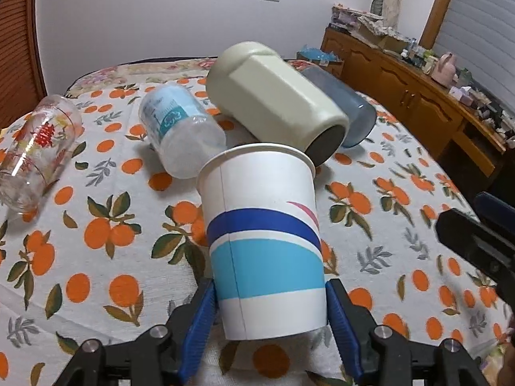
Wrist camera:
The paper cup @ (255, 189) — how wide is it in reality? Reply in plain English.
A gripper closing on the paper cup @ (255, 189) needs an opening of about 5.1 centimetres.
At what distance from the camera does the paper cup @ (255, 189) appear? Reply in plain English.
The picture puts the paper cup @ (255, 189) at a depth of 10.6 centimetres.
